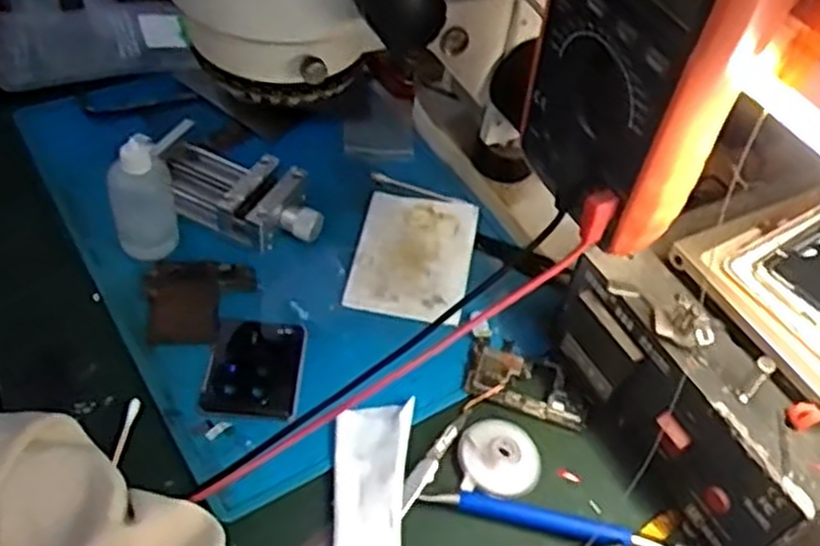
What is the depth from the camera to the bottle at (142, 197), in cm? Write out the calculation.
Edge pixels: (130, 136), (152, 261)
True size parallel to the image plane ≈ 7.6 cm
Apparent size = √((152 − 130)² + (261 − 136)²) = 127 px
Focal length ≈ 790 px
Distance from the camera = focal length × true size / apparent size = 790 × 7.6 / 127 = 47.3 cm
